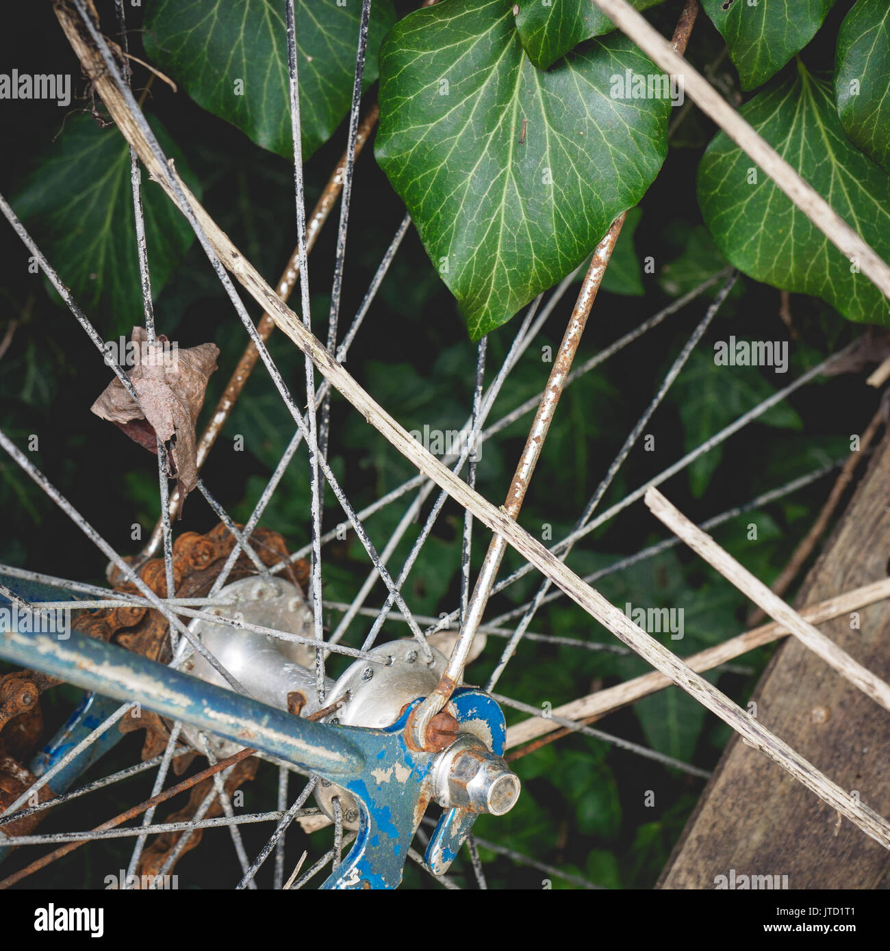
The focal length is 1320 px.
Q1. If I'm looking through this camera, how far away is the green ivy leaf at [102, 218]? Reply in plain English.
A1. I'd say 17.2 inches.

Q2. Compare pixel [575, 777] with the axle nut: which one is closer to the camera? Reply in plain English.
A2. Closer: the axle nut

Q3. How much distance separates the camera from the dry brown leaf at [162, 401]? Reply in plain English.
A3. About 13.4 inches from the camera.

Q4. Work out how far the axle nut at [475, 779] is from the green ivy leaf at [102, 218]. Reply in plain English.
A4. Looks like 9.2 inches.

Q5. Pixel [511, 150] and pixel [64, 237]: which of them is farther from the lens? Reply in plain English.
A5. Pixel [64, 237], it's more distant.

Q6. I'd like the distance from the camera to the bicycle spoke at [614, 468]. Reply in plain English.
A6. The bicycle spoke at [614, 468] sits about 15.9 inches away.

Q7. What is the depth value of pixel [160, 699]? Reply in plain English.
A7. 10.9 inches from the camera.

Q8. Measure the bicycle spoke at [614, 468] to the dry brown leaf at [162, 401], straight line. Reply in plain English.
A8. Roughly 5.5 inches.

